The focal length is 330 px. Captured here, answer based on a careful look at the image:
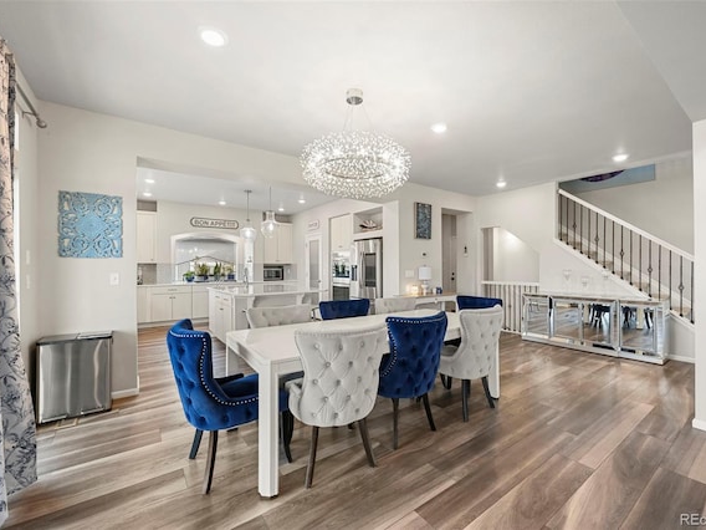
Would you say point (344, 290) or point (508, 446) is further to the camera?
point (344, 290)

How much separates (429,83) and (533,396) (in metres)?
3.04

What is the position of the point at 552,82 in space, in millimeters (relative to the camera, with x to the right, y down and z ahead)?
(1593, -1450, 2542)

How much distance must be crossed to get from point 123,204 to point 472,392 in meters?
4.03

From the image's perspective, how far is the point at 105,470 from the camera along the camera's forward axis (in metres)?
2.13

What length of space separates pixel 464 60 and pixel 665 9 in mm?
1085

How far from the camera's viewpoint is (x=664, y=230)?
5.81 metres

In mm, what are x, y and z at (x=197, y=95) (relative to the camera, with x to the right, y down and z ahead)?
(-1327, -1449, 2826)

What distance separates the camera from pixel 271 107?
9.90ft

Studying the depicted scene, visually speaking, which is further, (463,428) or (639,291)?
(639,291)

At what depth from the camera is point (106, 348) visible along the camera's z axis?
2991 millimetres

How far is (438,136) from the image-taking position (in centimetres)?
362

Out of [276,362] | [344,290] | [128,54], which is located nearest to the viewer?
[276,362]

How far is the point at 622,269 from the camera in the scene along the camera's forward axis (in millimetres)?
5359

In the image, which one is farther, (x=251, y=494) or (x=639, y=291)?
(x=639, y=291)

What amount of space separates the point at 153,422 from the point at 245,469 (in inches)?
46.8

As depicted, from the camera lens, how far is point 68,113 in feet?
10.2

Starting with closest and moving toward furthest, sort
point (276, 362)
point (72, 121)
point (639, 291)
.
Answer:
1. point (276, 362)
2. point (72, 121)
3. point (639, 291)

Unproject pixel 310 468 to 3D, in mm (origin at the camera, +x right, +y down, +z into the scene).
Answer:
(-252, 1213, 1950)

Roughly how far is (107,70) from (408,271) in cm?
454

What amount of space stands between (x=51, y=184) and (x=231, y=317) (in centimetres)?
261

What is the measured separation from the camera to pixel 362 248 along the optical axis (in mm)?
6439

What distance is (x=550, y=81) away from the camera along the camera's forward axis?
253 cm
